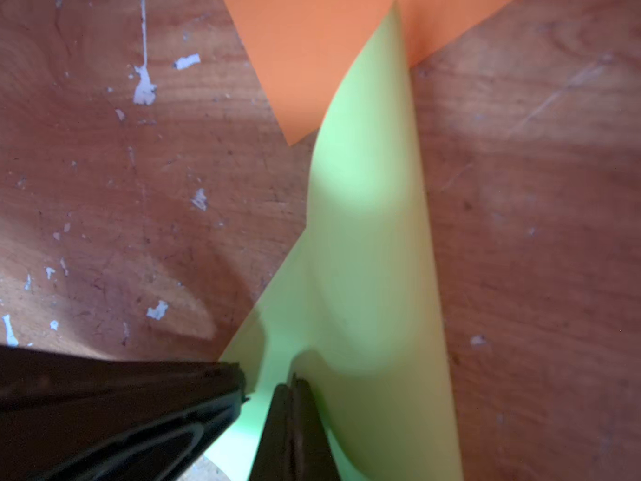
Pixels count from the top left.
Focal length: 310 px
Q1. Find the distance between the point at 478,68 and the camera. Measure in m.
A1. Approximately 0.077 m

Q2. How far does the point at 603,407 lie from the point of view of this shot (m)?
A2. Approximately 0.078 m

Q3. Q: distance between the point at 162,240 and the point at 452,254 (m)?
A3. Approximately 0.095 m

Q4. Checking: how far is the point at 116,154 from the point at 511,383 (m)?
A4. Approximately 0.144 m

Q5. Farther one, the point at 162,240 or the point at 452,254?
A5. The point at 162,240

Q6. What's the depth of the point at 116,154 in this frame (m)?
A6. Approximately 0.112 m

